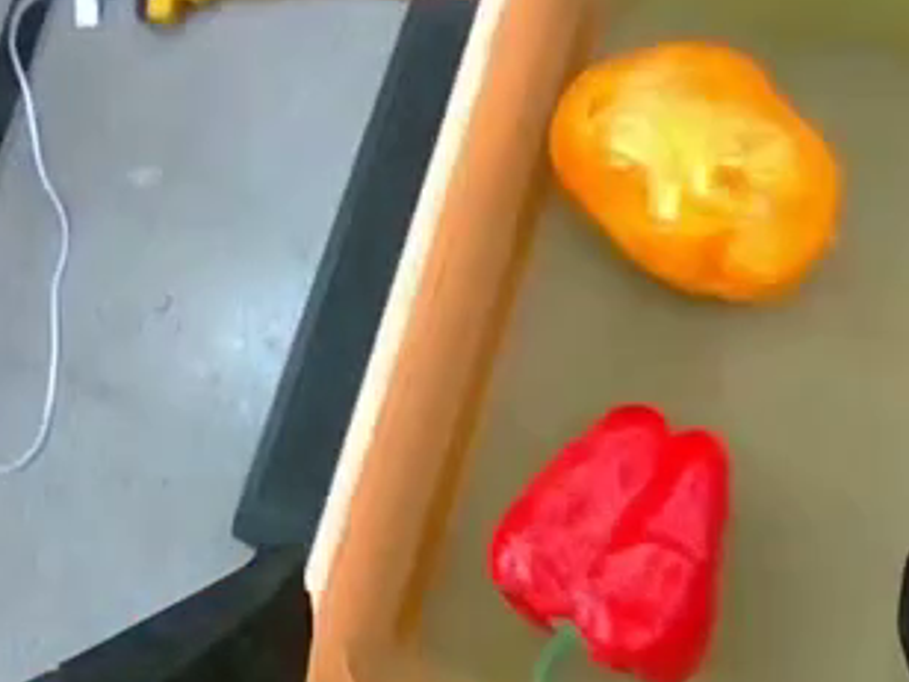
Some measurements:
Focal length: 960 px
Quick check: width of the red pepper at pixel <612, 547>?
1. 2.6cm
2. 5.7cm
2.
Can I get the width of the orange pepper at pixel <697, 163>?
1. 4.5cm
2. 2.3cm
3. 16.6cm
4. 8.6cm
4.
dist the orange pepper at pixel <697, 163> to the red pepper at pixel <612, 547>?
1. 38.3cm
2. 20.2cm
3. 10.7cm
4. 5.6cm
3.
